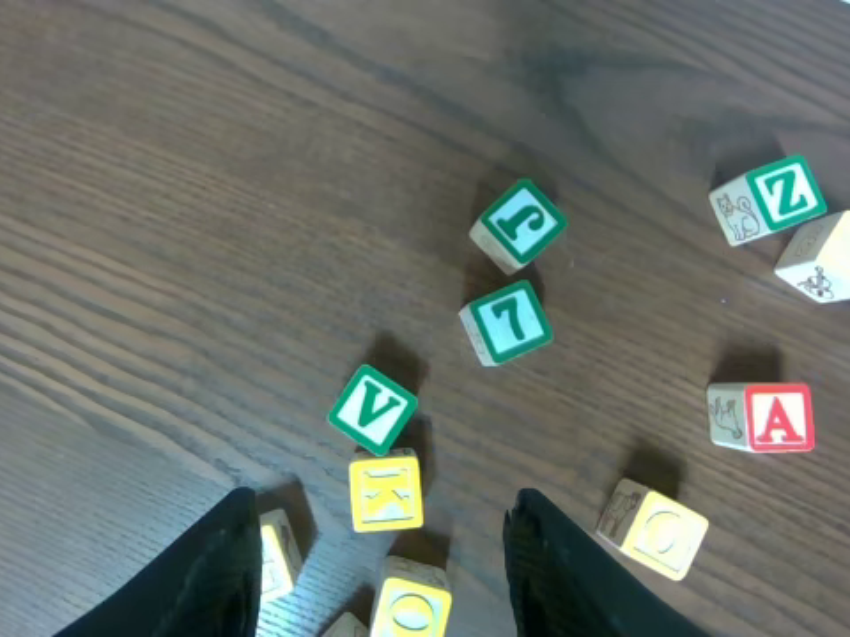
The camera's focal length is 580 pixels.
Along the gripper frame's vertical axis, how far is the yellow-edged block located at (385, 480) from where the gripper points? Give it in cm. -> Down by 9.9 cm.
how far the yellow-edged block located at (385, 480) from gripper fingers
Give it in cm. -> 15.7 cm.
